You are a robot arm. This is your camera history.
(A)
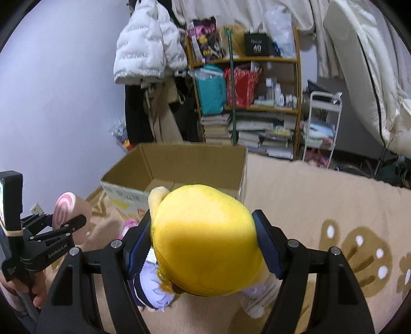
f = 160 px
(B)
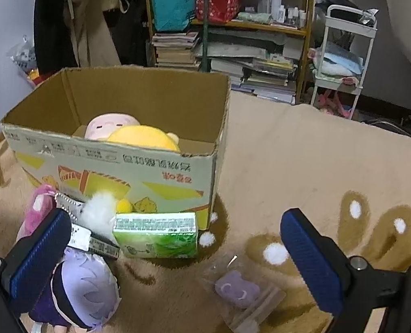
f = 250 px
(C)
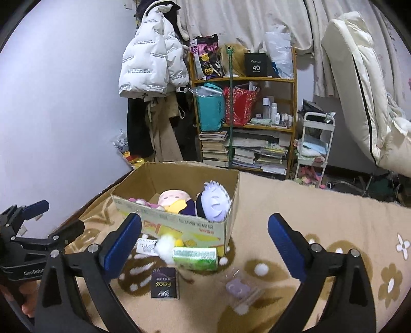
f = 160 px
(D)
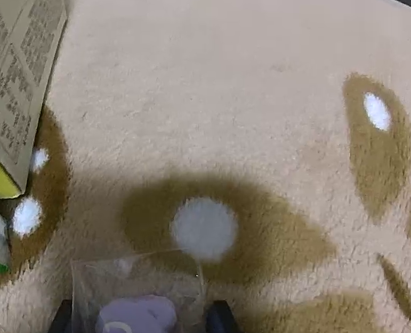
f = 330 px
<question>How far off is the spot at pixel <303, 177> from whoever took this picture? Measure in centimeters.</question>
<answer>~14.7 cm</answer>
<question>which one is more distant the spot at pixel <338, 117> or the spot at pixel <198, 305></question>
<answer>the spot at pixel <338, 117></answer>
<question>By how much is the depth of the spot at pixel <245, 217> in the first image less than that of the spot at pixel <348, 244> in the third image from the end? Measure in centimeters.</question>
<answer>14.6 cm</answer>
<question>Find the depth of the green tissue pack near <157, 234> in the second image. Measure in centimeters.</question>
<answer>~20.9 cm</answer>
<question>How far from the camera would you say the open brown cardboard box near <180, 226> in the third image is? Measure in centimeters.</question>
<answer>~25.0 cm</answer>
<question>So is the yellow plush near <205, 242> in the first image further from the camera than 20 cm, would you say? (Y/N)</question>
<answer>N</answer>
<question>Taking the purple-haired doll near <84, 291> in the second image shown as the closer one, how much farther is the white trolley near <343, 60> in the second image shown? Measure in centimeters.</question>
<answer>~62.3 cm</answer>
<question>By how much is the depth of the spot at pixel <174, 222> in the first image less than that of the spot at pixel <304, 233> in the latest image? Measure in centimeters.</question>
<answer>4.1 cm</answer>
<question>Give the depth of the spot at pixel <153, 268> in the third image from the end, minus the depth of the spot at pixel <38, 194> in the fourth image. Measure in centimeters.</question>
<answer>10.5 cm</answer>
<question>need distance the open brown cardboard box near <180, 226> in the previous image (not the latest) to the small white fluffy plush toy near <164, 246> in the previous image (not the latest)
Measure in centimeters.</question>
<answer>~5.4 cm</answer>
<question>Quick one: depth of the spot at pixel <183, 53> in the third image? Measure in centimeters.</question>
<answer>~81.2 cm</answer>
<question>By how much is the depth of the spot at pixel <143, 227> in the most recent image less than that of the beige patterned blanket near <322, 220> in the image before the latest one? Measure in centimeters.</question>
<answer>17.2 cm</answer>
